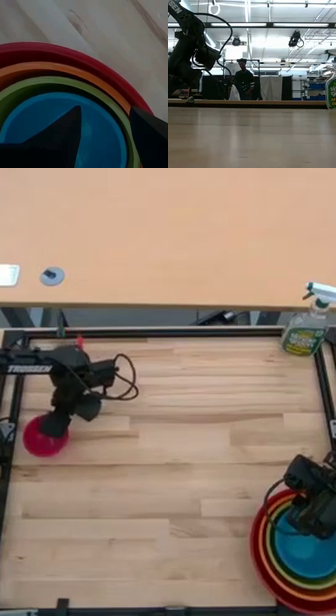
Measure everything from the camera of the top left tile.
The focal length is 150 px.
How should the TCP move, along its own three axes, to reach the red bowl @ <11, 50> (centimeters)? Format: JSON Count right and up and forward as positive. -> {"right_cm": -8.4, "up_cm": 3.6, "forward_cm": 4.5}
